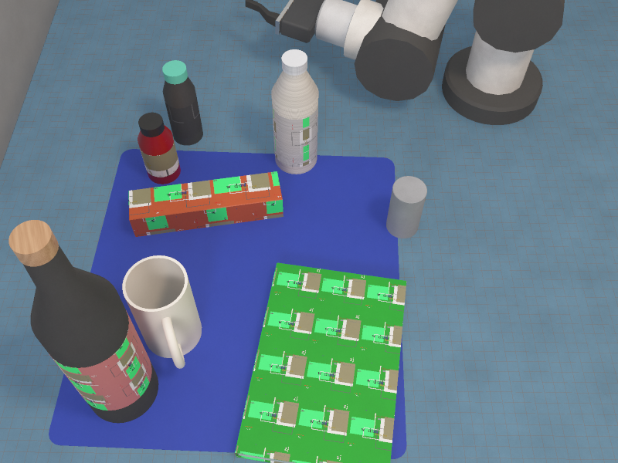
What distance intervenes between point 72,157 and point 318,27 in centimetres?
38.5

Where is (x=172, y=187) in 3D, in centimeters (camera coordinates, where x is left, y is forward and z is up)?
(17.2, 83.8, 5.6)

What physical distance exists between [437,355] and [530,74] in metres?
0.46

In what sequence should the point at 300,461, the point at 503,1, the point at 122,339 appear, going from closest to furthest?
the point at 122,339 < the point at 300,461 < the point at 503,1

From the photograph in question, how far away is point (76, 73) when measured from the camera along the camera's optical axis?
100.9 centimetres

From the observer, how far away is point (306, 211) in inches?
34.06

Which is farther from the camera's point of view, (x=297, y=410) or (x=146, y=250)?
(x=146, y=250)

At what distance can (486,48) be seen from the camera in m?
0.89

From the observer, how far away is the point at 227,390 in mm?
728

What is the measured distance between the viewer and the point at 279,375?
72.1cm

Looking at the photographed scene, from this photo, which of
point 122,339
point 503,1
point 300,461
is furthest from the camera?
point 503,1

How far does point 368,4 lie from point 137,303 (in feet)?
1.66

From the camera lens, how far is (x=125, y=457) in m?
0.69

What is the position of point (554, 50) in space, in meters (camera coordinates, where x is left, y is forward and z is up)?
(-0.386, 1.045, 0.285)

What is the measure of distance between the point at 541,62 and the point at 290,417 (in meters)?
0.68

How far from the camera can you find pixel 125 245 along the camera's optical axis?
83.4 cm

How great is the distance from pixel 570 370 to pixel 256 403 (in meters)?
0.35

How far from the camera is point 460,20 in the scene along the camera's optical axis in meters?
1.08

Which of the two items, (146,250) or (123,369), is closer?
(123,369)

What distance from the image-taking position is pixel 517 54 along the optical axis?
2.890ft

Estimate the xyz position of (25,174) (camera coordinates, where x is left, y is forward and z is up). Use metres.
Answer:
(0.383, 0.897, 0.077)

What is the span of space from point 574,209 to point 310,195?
1.136 feet
